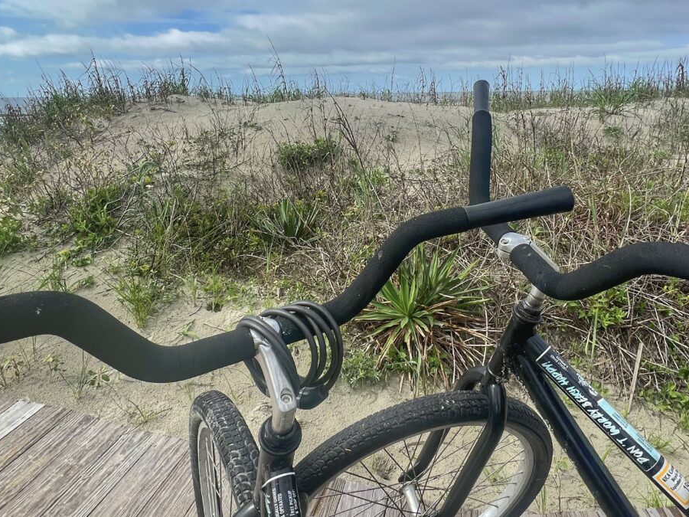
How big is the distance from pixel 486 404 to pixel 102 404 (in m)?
2.46

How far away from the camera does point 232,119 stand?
6591mm

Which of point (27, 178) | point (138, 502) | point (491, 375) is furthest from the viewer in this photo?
point (27, 178)

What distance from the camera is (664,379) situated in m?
2.76

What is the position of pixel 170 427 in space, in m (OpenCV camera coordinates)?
(-0.97, 0.94, 2.76)

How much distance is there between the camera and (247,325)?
79 centimetres

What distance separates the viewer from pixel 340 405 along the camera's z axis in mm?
2863

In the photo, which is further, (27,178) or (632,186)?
(27,178)

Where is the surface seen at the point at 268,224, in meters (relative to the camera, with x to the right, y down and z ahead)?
(-0.61, -0.28, 3.96)

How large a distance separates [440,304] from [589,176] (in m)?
1.74

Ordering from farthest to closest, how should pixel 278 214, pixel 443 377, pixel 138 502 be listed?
pixel 278 214, pixel 443 377, pixel 138 502

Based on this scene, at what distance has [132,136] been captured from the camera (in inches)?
244

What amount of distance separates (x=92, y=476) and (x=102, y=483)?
69 mm

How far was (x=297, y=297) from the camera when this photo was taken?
3.42 meters

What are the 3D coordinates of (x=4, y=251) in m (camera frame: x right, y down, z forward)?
(-2.85, -0.06, 4.18)

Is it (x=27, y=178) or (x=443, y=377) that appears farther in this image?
(x=27, y=178)

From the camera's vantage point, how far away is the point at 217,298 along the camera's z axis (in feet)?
11.7

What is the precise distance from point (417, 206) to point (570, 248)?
45.7 inches

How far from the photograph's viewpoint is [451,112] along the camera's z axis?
7208mm

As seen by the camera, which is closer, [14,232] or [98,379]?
[98,379]

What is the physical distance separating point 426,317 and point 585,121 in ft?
13.9

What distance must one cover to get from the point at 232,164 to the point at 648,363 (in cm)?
431

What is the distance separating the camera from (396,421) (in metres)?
1.21
